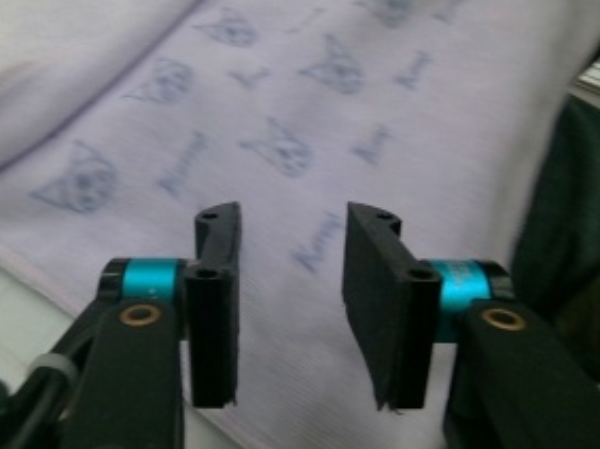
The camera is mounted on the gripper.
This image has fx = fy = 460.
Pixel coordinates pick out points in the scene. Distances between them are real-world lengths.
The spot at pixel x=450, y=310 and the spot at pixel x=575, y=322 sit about 0.238m from each other.
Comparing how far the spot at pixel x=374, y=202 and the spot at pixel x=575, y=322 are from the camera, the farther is the spot at pixel x=575, y=322.
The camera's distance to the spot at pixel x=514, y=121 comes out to 0.209m.
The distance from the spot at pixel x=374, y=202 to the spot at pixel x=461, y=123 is 0.058m.
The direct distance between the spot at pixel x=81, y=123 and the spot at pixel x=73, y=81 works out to 0.019m.
